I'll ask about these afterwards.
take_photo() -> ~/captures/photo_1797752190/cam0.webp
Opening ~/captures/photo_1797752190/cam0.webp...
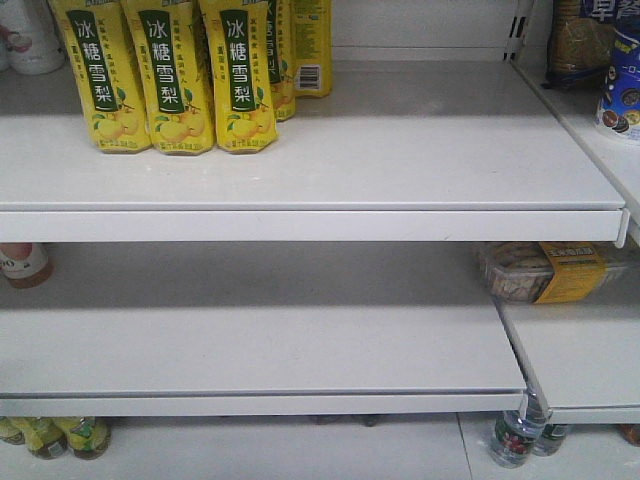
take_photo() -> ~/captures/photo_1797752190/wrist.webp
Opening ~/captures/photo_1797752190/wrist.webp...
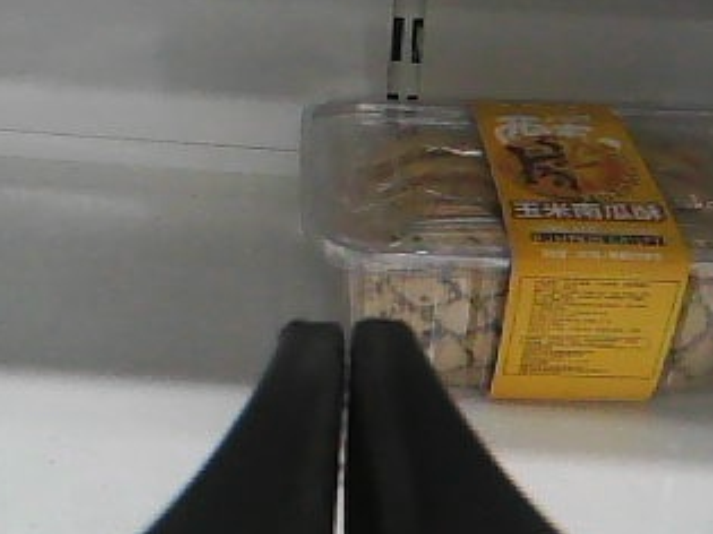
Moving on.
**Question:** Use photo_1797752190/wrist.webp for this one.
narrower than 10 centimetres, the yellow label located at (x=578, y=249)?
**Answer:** Yep.

